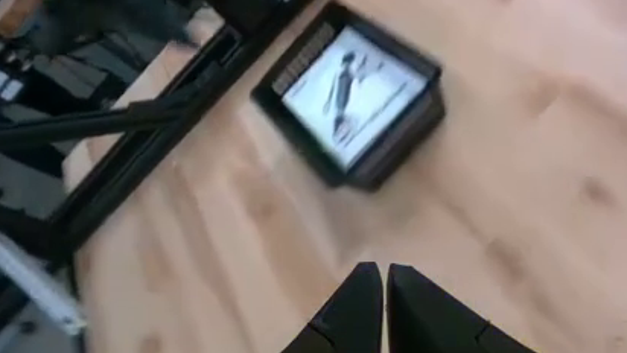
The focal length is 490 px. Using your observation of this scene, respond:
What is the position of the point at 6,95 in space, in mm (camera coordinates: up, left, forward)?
(250, 949, 1607)

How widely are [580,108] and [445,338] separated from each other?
29.8 centimetres

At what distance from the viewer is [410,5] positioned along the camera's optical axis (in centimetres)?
45.3

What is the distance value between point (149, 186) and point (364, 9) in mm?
310

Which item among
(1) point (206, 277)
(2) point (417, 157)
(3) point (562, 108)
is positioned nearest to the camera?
(3) point (562, 108)

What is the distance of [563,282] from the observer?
27.5 centimetres

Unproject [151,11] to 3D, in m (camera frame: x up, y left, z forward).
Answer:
(0.107, 0.105, 0.336)

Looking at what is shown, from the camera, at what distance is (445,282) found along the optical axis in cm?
31.9

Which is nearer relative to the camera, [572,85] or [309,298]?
[572,85]

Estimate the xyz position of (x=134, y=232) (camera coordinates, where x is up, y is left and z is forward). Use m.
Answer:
(-0.063, 0.199, 0.565)

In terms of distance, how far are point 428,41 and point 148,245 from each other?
0.35 meters

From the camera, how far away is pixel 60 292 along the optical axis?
1.842ft

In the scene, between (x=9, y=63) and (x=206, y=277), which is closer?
(x=206, y=277)

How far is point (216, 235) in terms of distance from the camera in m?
0.48

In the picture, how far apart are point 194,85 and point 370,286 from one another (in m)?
0.52

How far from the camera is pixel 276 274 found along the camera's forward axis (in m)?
0.41

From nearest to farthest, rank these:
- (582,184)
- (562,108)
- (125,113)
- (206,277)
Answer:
1. (582,184)
2. (562,108)
3. (206,277)
4. (125,113)

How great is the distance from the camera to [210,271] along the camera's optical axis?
1.513ft

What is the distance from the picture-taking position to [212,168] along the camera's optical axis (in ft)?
1.74

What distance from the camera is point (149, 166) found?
593 mm

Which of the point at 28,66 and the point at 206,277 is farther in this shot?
the point at 28,66

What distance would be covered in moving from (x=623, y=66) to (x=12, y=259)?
59.8cm

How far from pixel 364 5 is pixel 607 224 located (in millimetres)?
314
